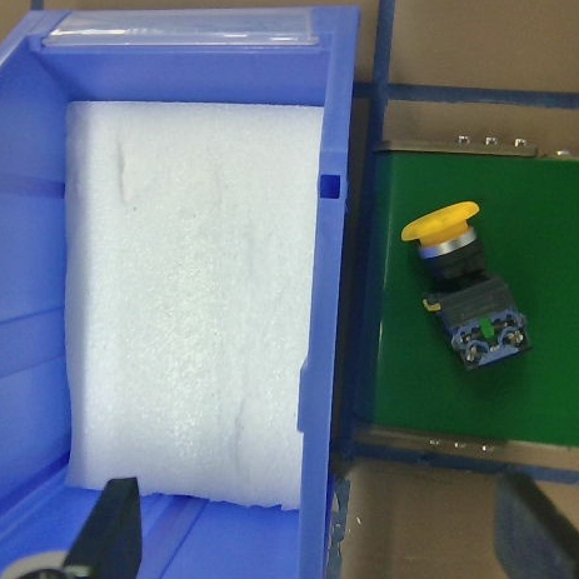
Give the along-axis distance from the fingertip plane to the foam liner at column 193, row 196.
About 21.5 centimeters
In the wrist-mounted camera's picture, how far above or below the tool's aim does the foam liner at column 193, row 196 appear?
8.7 centimeters up
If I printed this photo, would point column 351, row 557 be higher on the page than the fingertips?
No
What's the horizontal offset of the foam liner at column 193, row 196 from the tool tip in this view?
6.1 centimeters left
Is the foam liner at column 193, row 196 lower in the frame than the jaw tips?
No
